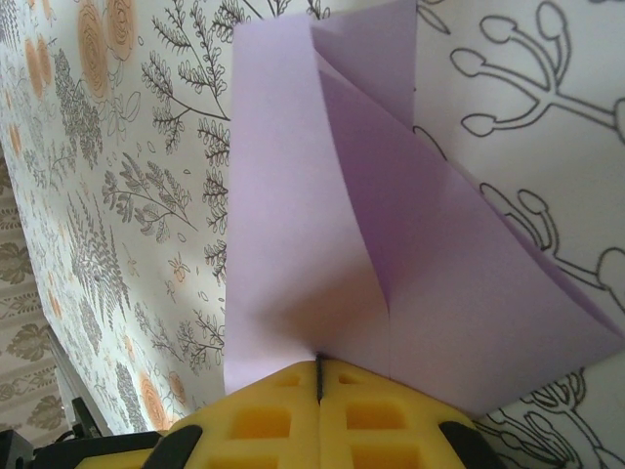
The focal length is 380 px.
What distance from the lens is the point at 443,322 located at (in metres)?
0.065

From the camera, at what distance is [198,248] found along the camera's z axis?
13.4 cm

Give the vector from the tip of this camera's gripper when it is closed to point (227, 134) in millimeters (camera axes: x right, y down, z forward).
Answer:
(-26, -63, 12)

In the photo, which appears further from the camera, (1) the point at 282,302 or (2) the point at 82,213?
(2) the point at 82,213

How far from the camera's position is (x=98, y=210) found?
0.225 m

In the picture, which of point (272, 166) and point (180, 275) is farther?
point (180, 275)

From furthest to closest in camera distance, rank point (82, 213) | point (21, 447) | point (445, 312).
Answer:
point (82, 213), point (21, 447), point (445, 312)

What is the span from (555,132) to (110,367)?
1.106 ft

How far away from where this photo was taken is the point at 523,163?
0.053m

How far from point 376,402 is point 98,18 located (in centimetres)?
18.3

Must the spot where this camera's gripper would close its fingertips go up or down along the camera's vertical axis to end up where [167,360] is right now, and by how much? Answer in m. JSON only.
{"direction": "down", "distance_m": 0.027}

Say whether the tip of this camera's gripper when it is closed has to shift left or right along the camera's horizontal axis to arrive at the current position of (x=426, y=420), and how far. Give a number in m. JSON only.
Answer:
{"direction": "right", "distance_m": 0.017}

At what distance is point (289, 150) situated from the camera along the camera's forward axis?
80 mm

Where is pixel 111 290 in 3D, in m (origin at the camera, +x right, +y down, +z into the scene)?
(-0.130, 0.036, 0.242)

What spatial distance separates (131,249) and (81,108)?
84 mm

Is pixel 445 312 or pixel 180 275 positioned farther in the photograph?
pixel 180 275

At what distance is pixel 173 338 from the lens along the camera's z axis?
0.572 ft

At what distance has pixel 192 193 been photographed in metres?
0.128

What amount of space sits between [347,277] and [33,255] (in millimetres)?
613

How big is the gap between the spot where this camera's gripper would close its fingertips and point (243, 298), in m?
0.032

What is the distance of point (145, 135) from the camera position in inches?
5.83

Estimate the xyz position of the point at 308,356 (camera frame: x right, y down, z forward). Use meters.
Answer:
(-0.002, 0.030, 0.093)

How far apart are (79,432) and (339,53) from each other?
56.5cm

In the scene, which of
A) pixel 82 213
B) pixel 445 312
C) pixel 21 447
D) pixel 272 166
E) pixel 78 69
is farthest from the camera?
pixel 82 213

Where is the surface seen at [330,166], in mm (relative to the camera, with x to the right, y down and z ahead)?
(3, -13, 74)

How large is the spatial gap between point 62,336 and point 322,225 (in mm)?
543

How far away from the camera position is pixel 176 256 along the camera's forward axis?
0.151 metres
